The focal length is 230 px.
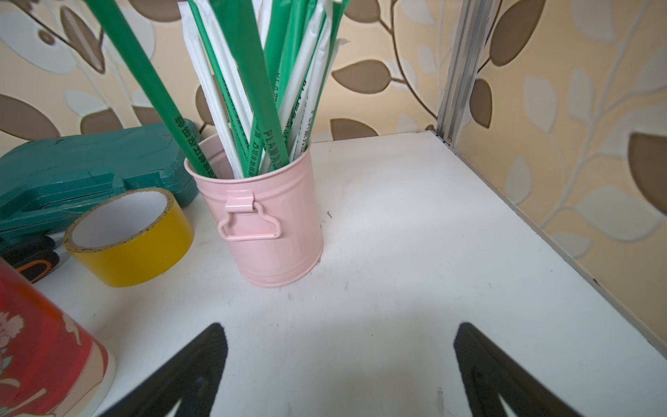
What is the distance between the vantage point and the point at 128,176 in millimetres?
277

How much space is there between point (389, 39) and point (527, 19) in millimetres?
187

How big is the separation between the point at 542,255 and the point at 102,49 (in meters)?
0.631

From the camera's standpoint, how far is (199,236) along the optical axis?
274mm

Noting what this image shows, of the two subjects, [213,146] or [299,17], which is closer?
[299,17]

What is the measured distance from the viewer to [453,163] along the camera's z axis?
37.2 cm

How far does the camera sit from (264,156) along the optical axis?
155 mm

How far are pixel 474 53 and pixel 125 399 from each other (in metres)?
0.525

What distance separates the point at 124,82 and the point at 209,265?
35.0 cm

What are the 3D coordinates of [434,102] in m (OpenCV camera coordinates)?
(0.190, -0.189, 0.464)

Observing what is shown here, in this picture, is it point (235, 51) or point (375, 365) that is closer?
point (235, 51)

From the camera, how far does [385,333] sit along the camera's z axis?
186 mm

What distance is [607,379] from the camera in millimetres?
159

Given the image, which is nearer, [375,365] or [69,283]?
[375,365]

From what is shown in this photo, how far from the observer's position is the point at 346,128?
468 millimetres

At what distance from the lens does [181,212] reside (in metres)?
0.255

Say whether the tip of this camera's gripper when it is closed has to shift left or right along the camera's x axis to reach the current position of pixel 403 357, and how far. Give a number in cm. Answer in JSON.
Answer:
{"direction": "right", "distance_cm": 4.7}

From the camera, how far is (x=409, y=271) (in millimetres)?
227

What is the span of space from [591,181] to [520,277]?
0.451 ft

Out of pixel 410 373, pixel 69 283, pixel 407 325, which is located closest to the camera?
pixel 410 373

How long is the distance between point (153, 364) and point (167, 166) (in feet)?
0.675

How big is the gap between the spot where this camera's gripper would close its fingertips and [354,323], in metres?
0.107

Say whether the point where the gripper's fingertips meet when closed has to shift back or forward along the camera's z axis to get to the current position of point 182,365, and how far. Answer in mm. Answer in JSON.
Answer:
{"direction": "back", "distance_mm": 22}

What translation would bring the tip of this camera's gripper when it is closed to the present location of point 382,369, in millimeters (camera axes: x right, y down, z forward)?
(30, 60, 73)

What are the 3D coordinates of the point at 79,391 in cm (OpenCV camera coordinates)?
(-16.7, 11.2, 15.0)

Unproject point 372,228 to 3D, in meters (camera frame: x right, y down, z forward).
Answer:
(0.040, 0.026, 0.271)

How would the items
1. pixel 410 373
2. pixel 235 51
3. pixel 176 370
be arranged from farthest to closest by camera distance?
pixel 410 373
pixel 235 51
pixel 176 370
